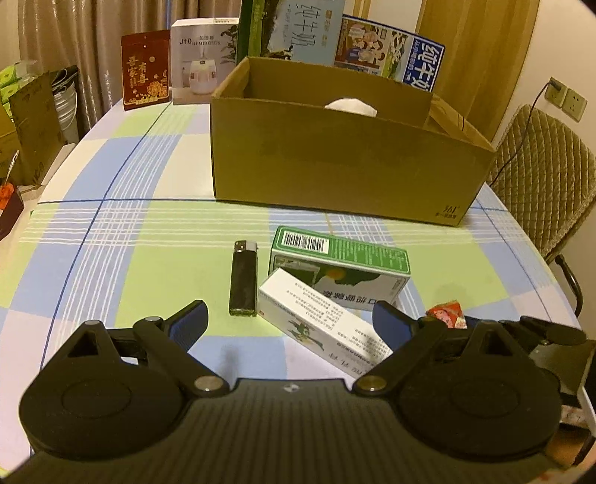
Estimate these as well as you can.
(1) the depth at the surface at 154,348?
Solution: 7.3 cm
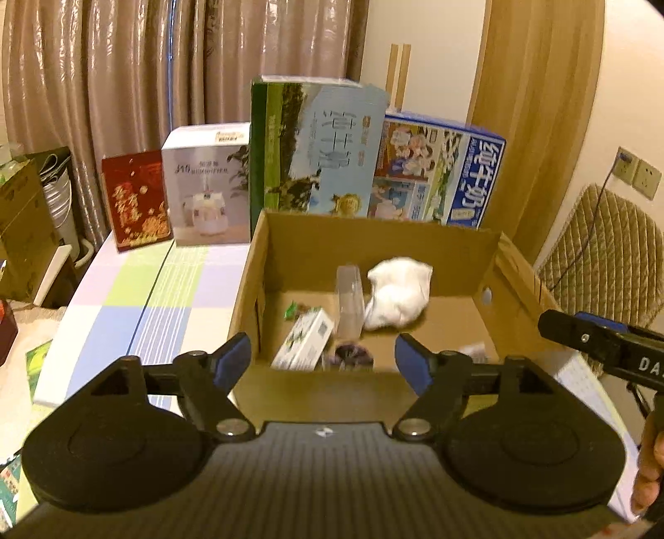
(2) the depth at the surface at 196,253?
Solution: 49.8 cm
